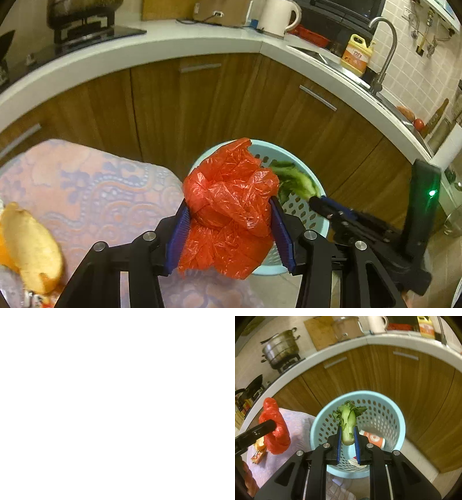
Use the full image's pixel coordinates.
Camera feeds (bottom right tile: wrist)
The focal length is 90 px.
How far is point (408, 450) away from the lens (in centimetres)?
57.2

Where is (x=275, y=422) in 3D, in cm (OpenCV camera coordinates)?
(-11.0, 2.1, 9.6)

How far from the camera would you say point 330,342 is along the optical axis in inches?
29.79

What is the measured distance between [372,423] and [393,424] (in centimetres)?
14.8

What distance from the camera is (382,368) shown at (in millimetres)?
497

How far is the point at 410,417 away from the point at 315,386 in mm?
642

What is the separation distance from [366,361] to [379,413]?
1.314 feet

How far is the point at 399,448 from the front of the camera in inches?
5.58

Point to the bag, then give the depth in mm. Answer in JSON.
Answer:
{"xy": [274, 429], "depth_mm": 92}

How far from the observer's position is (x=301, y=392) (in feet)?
1.45

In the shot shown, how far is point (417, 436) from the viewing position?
478 millimetres

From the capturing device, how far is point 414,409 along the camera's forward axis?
417 mm

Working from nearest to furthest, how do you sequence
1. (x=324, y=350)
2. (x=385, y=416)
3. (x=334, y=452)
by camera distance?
(x=334, y=452) < (x=385, y=416) < (x=324, y=350)

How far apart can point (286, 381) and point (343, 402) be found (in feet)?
1.07

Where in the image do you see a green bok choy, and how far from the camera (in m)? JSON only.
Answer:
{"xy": [348, 423], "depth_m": 0.125}

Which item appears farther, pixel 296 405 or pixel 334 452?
pixel 296 405

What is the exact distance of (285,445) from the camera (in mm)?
109

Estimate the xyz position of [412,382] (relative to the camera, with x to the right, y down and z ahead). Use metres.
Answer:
(0.329, -0.131, 0.347)

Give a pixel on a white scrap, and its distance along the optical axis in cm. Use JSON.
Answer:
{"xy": [354, 462], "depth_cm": 28.7}

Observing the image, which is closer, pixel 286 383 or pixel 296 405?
pixel 286 383
